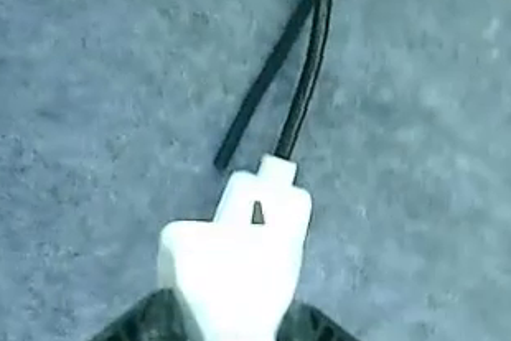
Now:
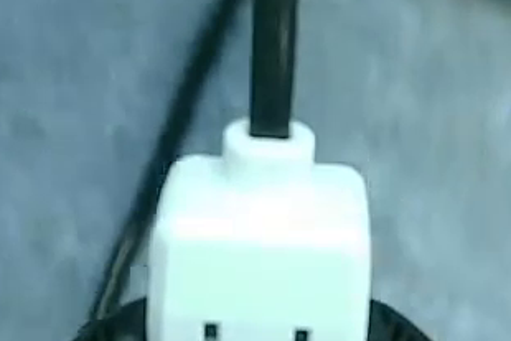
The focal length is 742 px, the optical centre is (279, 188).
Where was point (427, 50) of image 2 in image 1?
out of view
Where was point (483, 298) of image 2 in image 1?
[475, 153]
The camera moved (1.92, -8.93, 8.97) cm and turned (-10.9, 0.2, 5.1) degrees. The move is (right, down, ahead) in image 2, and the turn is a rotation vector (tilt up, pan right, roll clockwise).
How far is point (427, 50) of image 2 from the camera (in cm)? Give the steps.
Same point in image 1: out of view, so can't triangulate
Depth ≈ 14.6 cm
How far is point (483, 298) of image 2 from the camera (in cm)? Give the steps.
Same point in image 1: (475, 153)
Lens distortion: small
Corrected for the turn = (475, 153) rotated by (10.9, -0.2, -5.1) degrees = (468, -9)
Shift in y = -9 − 298 = -307 px
Pixels from centre = -9 − 188 = -197 px
Depth = (focal length × move down − pixels from centre × move ahead) ÷ shift = (742 × (-8.93) − (-197) × 8.97) ÷ (-307) = (-6626.06 − (-1767.09)) ÷ (-307) = -4858.97 ÷ (-307) = 15.8 cm
